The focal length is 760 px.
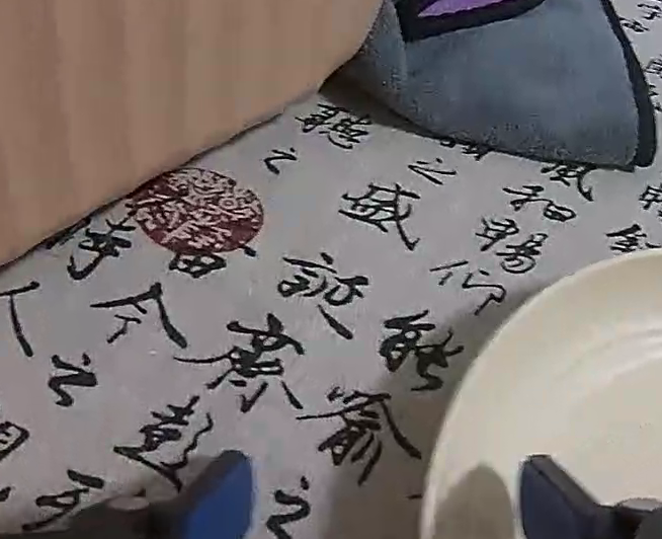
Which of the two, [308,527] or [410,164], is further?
[410,164]

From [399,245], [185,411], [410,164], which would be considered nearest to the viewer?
[185,411]

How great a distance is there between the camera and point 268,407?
0.620ft

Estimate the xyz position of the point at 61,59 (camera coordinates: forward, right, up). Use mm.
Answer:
(162, -63, 48)

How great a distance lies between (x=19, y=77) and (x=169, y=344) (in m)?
0.080

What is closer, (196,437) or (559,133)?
(196,437)

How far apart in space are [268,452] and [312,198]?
0.303 ft

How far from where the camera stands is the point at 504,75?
10.89 inches

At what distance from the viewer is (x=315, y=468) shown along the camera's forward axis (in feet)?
0.589

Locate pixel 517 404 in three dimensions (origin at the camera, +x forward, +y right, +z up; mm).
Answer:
(174, 44, -32)

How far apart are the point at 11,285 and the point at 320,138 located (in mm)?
118

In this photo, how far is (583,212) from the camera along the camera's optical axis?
25.7 cm

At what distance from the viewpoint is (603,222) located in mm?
256

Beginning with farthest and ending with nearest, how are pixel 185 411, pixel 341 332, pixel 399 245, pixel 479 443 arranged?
1. pixel 399 245
2. pixel 341 332
3. pixel 185 411
4. pixel 479 443

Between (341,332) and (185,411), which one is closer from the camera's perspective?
(185,411)

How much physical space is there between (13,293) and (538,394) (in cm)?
14.5

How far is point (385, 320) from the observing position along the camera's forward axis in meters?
0.212

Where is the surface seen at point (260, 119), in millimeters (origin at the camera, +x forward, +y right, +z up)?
(242, -23, 49)

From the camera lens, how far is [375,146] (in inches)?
10.41

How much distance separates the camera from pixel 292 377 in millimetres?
196

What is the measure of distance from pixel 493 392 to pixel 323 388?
0.047 m

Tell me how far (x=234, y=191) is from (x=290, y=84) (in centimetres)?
3.9

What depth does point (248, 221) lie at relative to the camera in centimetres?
23.3
